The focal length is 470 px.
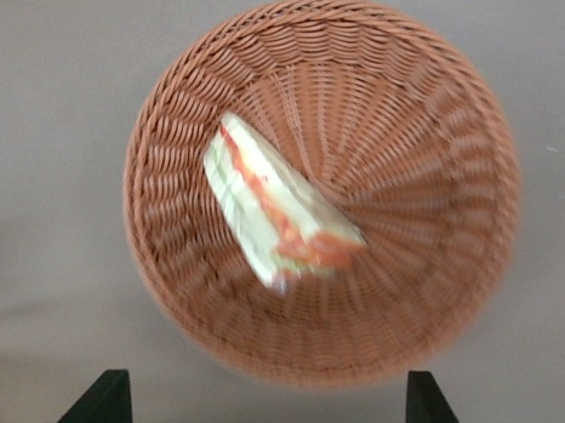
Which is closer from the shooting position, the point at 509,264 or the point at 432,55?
the point at 432,55

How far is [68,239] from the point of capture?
0.432 meters

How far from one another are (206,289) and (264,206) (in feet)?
0.436

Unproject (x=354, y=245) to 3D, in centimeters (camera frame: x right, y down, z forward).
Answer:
(5.5, 2.6, 35.3)

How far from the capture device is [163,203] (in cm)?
38.0

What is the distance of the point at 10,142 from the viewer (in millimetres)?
420

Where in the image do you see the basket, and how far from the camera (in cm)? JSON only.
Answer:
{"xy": [450, 110], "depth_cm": 35.2}

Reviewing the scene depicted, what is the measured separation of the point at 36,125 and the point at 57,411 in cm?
27.6

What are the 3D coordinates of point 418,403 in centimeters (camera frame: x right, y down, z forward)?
(3.8, 5.3, 12.6)

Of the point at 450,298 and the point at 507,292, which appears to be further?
the point at 507,292

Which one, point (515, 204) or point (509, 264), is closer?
point (515, 204)

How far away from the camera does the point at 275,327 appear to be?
1.332ft

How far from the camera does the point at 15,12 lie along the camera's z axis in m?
0.399

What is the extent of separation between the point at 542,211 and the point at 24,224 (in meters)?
0.456

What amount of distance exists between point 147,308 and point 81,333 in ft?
0.230

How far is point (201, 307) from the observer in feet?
1.277

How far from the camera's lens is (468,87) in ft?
1.057

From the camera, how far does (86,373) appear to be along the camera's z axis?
0.456 meters
